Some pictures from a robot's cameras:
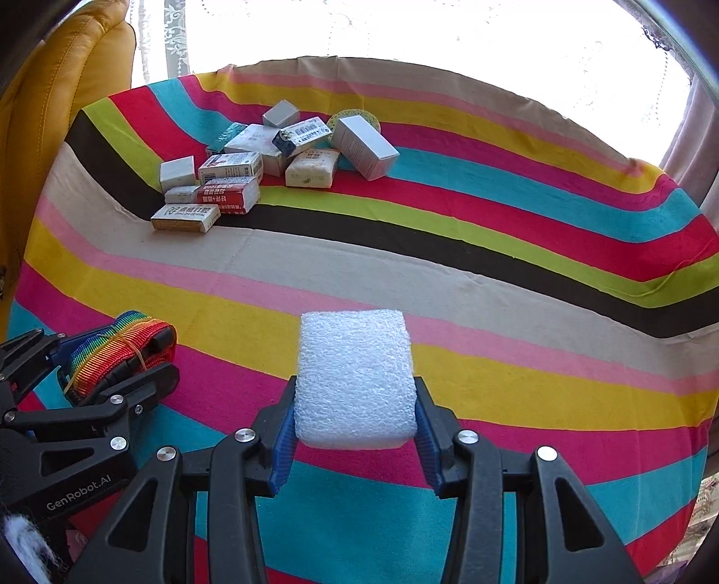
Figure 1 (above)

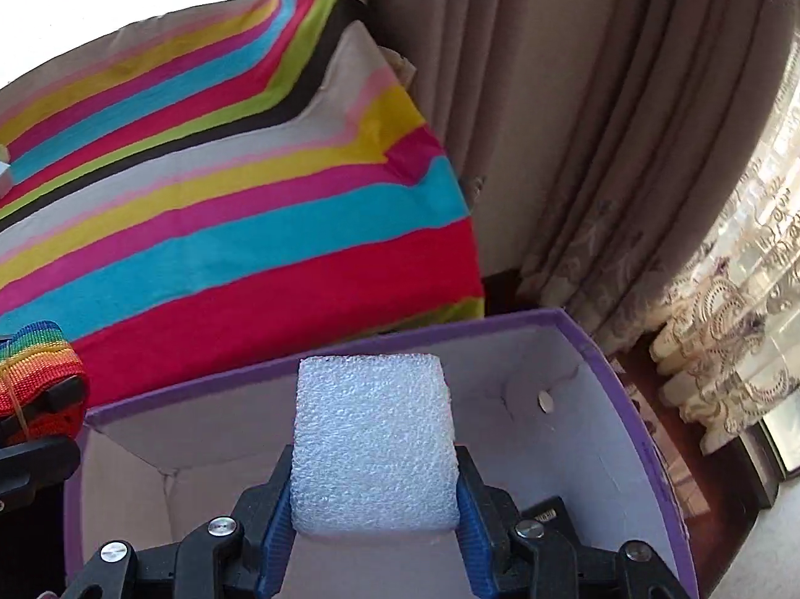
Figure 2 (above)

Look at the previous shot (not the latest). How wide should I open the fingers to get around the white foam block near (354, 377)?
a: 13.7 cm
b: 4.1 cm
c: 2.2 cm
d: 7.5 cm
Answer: b
